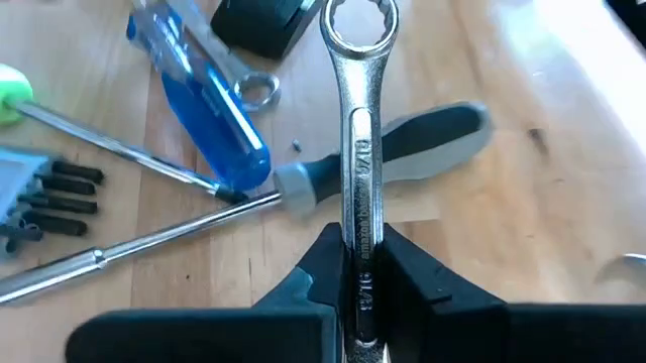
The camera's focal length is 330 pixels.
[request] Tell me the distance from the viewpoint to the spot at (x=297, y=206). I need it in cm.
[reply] Its depth is about 12.8 centimeters.
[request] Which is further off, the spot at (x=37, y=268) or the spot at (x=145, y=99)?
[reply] That would be the spot at (x=145, y=99).
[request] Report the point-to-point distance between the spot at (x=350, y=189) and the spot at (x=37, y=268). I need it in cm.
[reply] Roughly 11.7 centimeters.
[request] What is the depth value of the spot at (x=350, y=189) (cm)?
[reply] About 8.8 centimeters.
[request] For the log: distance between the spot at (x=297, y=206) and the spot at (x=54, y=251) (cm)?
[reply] Somewhere around 9.2 centimeters.
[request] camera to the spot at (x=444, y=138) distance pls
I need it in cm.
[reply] 13.7 centimeters from the camera.
